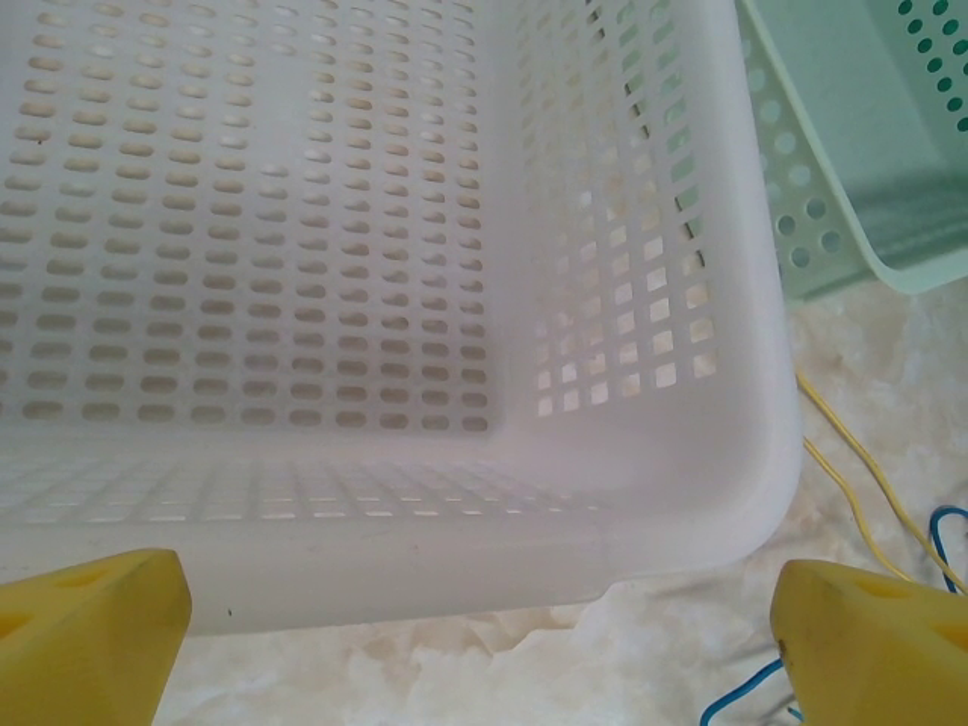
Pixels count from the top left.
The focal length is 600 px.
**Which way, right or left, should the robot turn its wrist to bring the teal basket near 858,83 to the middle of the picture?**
right

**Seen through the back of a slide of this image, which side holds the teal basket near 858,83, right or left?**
left

